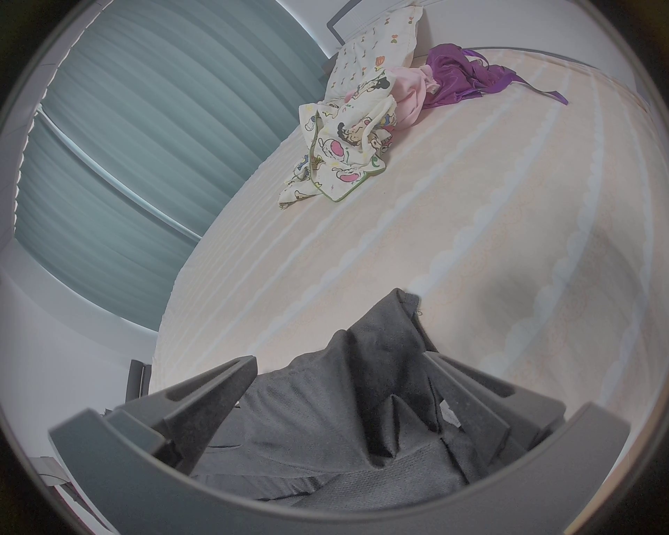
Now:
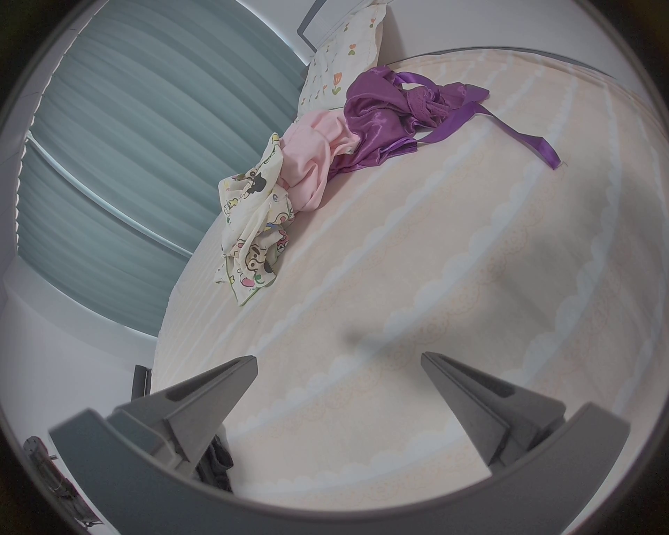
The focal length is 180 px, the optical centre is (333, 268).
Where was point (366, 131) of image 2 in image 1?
[445, 80]
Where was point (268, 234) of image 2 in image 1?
[382, 128]
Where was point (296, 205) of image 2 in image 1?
[399, 116]
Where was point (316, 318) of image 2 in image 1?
[466, 165]
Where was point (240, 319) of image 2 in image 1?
[342, 210]
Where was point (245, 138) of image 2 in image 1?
[265, 121]
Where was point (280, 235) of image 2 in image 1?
[388, 134]
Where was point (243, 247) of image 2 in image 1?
[369, 124]
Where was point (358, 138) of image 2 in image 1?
[438, 84]
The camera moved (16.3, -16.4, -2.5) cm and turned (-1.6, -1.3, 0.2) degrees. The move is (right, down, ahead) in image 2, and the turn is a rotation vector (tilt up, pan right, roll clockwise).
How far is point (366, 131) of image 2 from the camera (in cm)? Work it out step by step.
In image 1: (445, 80)
Lens distortion: too large to triangulate
Estimated depth ~ 20.7 cm
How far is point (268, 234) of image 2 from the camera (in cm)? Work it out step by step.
In image 1: (382, 128)
Lens distortion: too large to triangulate
Estimated depth ~ 23.5 cm
